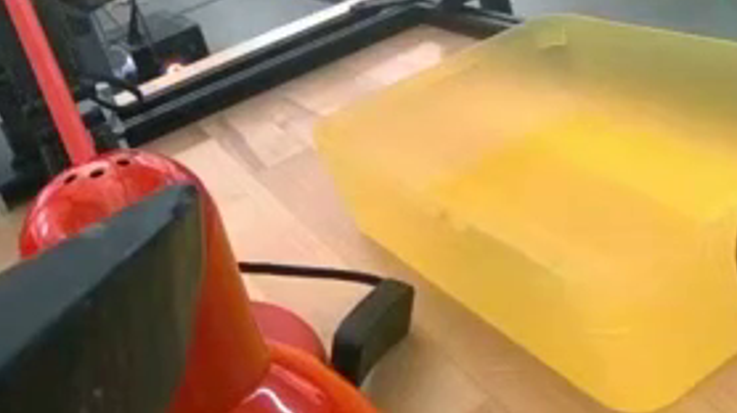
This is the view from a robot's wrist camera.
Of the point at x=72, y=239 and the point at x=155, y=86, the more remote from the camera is the point at x=155, y=86.
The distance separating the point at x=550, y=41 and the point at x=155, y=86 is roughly 438 millimeters.
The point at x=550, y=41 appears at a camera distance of 531 millimeters.
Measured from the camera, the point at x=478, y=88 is 537 millimeters away.
